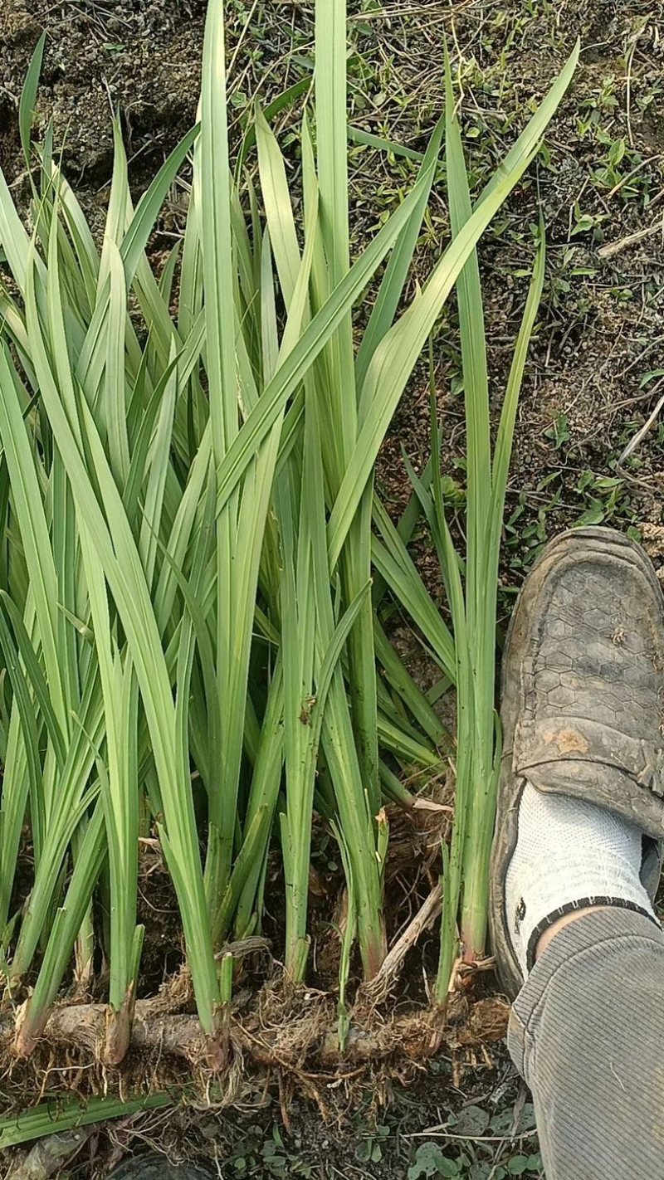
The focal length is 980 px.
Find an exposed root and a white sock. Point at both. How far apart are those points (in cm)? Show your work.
Exposed root: pixel (401, 951), depth ~ 55.4 cm
White sock: pixel (568, 863), depth ~ 57.8 cm
Offset in the image plane ~ 10.9 cm
Depth offset = 57.8 - 55.4 = 2.4 cm
Straight-line distance = sqrt(offset in the image plane**2 + depth offset**2) = sqrt(10.9**2 + 2.4**2) = 11.2 cm
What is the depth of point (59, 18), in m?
0.682
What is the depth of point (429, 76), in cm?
66.3
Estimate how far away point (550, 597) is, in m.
0.621
